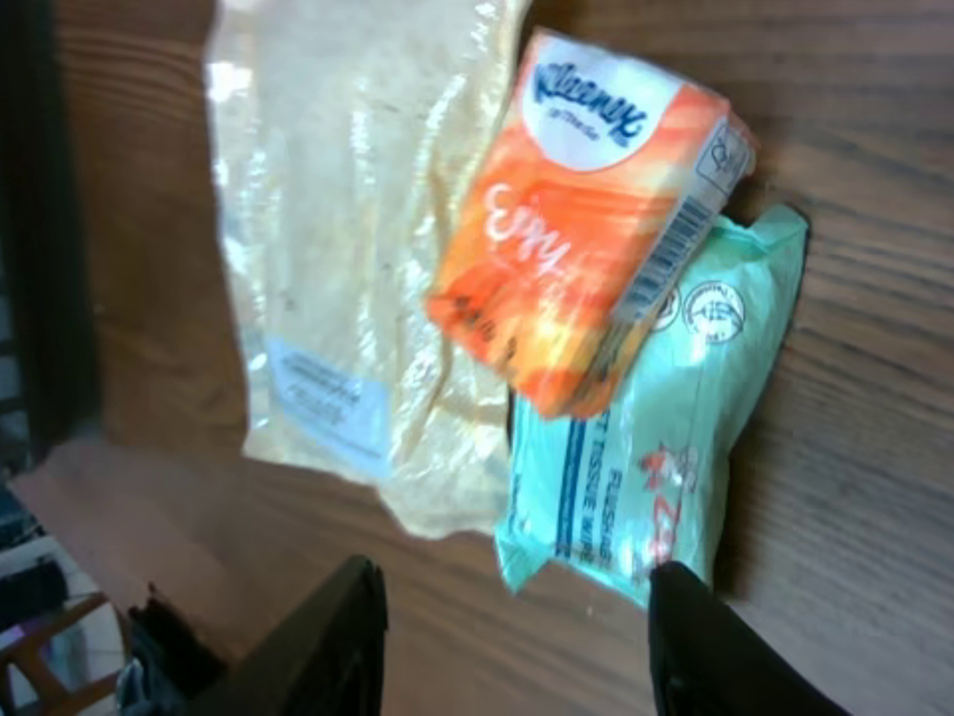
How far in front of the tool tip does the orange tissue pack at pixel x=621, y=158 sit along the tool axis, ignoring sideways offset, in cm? 6.4cm
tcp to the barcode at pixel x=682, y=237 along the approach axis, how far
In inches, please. 2.4in
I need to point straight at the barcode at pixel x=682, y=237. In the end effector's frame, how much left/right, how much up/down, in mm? 31mm right; 38mm up
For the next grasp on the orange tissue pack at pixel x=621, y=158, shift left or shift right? Right
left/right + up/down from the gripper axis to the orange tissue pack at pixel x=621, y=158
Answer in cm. 1.8cm right; 5.3cm up
